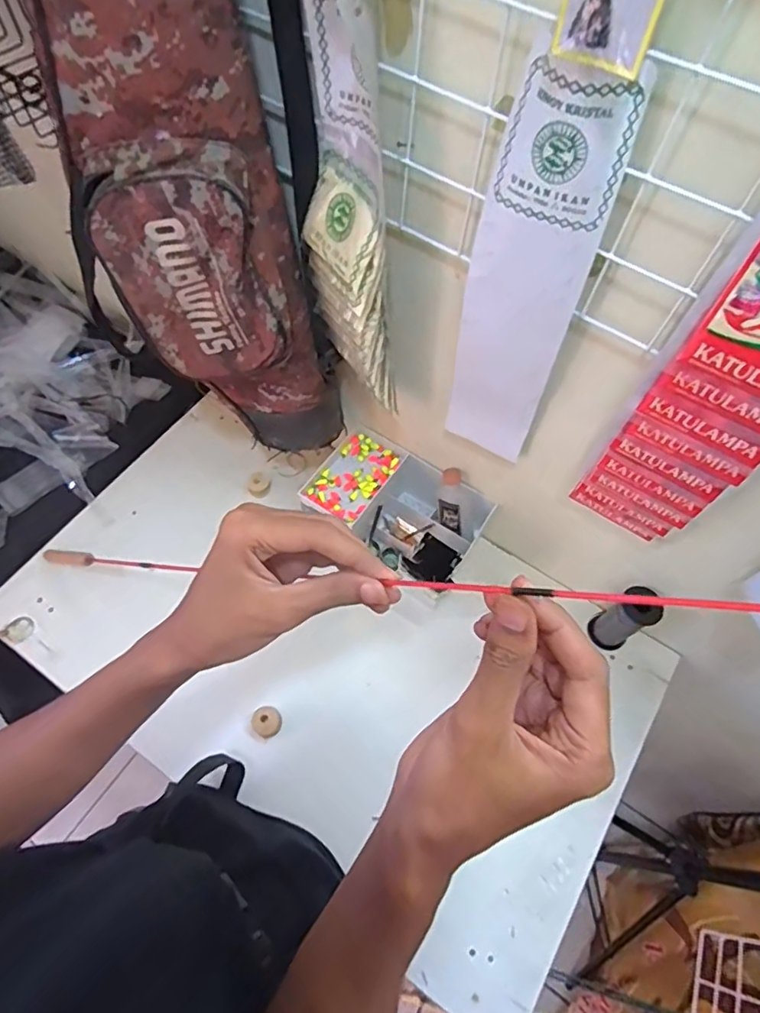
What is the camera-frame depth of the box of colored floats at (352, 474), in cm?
78.8
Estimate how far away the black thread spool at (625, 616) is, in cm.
73.7
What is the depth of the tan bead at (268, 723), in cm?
70.5
